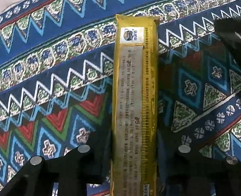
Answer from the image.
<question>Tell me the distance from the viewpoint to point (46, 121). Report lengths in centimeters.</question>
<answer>Somewhere near 13.9 cm.</answer>
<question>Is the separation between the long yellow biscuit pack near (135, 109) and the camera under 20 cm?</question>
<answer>Yes</answer>
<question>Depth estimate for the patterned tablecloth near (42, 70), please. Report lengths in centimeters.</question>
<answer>14.7 cm, roughly.</answer>
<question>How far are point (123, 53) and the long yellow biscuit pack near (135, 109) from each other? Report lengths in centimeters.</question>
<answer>Just about 4.1 cm.</answer>
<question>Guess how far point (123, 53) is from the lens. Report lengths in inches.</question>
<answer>Roughly 4.4 in from the viewpoint.</answer>
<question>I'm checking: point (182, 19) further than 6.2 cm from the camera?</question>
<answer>Yes</answer>
